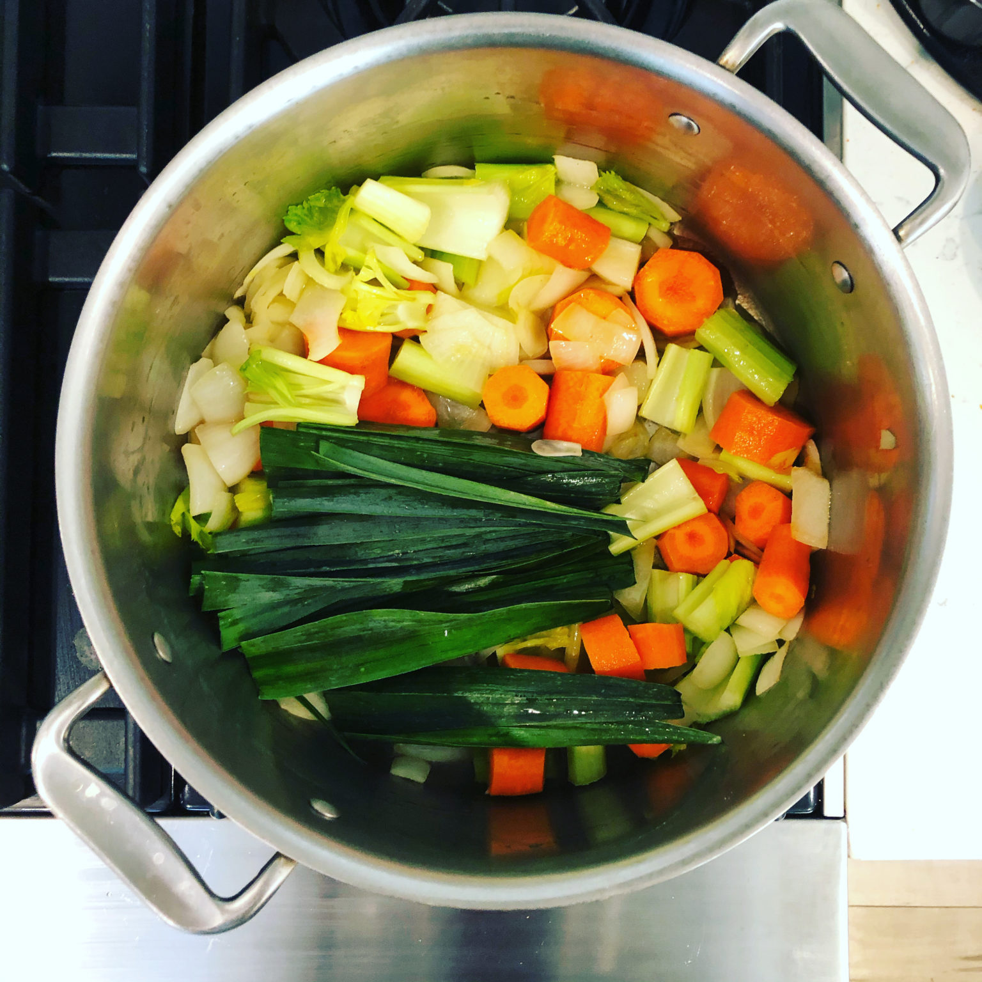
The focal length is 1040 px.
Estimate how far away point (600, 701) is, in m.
0.408
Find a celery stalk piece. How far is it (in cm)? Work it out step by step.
Pixel: (458, 212)
Endpoints: (381, 181), (503, 228)
Apparent span = sqrt((503 - 381)**2 + (228 - 181)**2) = 131 px
Actual span ~ 5.1 cm
Depth = focal length * actual span / apparent span = 1040 * 5.1 / 131 = 40.5 cm
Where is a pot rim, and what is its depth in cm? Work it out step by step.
Pixel: (82, 439)
Endpoints: (344, 879), (646, 40)
Apparent span = sqrt((646 - 344)**2 + (879 - 40)**2) = 892 px
Actual span ~ 29.7 cm
Depth = focal length * actual span / apparent span = 1040 * 29.7 / 892 = 34.6 cm
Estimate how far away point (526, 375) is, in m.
0.425
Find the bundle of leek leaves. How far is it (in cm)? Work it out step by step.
Pixel: (431, 588)
Endpoints: (211, 537), (718, 738)
Apparent span = sqrt((718 - 211)**2 + (738 - 537)**2) = 545 px
Actual span ~ 21.4 cm
Depth = focal length * actual span / apparent span = 1040 * 21.4 / 545 = 40.8 cm
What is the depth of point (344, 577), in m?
0.410
